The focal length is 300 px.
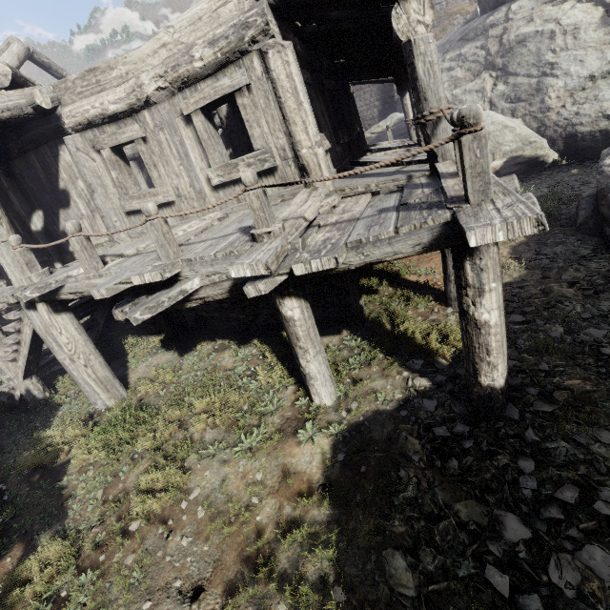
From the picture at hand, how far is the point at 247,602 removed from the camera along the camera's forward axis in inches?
114

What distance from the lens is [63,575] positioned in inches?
142

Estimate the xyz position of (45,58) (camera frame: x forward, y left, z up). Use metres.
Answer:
(10.47, 8.91, 8.46)

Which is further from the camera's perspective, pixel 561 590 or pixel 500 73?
pixel 500 73

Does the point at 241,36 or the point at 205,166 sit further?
the point at 205,166

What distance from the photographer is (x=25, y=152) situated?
673cm

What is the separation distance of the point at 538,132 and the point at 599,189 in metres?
6.85

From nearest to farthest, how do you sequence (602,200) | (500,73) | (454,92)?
(602,200) < (500,73) < (454,92)

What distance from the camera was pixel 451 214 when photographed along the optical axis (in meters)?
2.82

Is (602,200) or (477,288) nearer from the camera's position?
(477,288)

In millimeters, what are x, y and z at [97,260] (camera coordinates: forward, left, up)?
(4723, 3210, 686)

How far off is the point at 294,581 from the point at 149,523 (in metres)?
2.05

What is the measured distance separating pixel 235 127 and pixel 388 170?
404 cm

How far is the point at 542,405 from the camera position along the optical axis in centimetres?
359

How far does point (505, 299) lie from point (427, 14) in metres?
4.46

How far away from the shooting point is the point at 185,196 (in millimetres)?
6168

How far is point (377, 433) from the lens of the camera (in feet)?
13.1

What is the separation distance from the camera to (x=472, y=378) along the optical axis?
3.61 m

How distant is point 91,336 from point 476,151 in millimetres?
10095

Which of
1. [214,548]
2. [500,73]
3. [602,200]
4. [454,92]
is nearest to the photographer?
[214,548]

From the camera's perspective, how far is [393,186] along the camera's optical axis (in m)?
4.93

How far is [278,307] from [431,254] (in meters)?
5.29

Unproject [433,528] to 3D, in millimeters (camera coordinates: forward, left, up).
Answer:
(2941, -1236, -2155)
